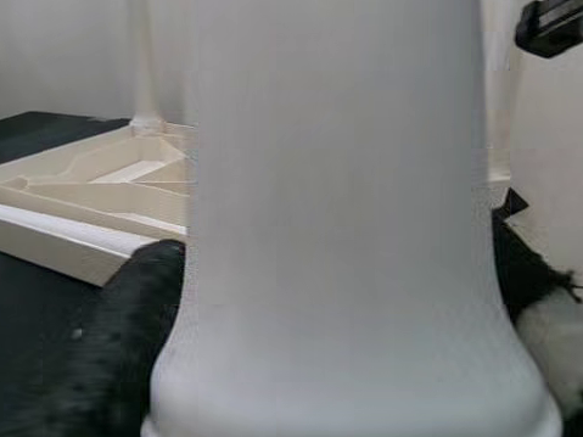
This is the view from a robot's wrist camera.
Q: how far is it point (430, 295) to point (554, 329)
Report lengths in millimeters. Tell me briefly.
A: distance from point (430, 295) to point (554, 329) is roughly 18mm
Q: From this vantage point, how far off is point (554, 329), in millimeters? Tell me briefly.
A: The camera is separated from point (554, 329) by 64mm.
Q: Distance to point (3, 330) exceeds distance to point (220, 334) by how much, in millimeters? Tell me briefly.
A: Behind point (220, 334), at a greater camera distance, sits point (3, 330), by 250mm.
